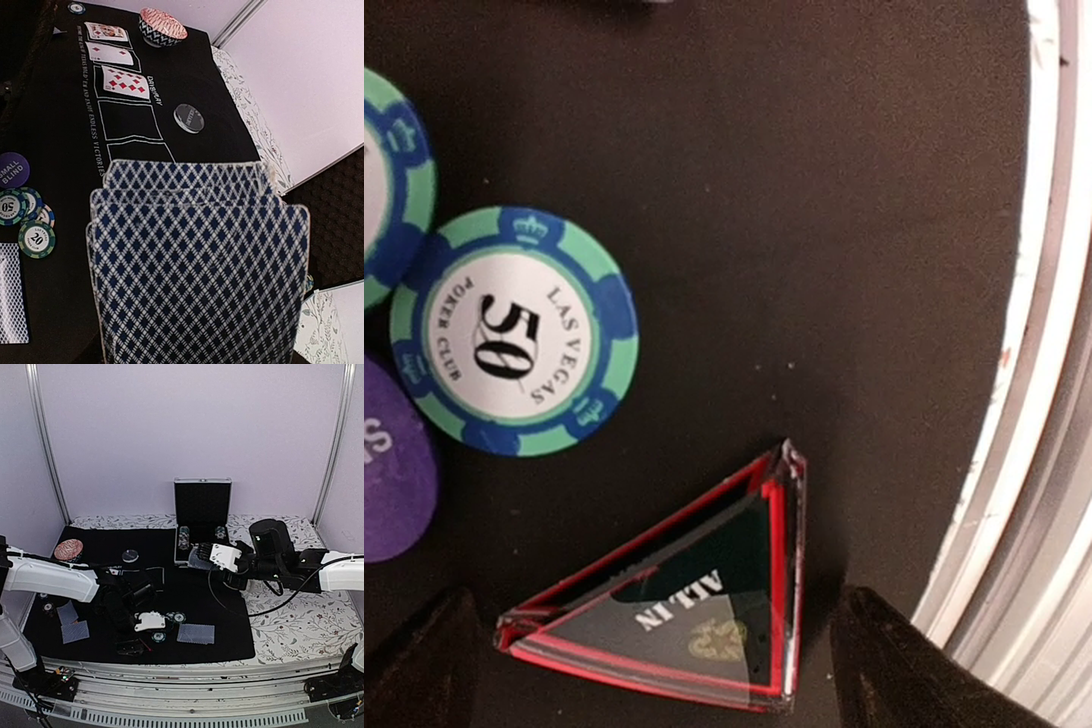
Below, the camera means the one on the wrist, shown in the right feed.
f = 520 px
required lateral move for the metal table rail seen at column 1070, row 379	right
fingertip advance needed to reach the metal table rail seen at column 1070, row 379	33 mm
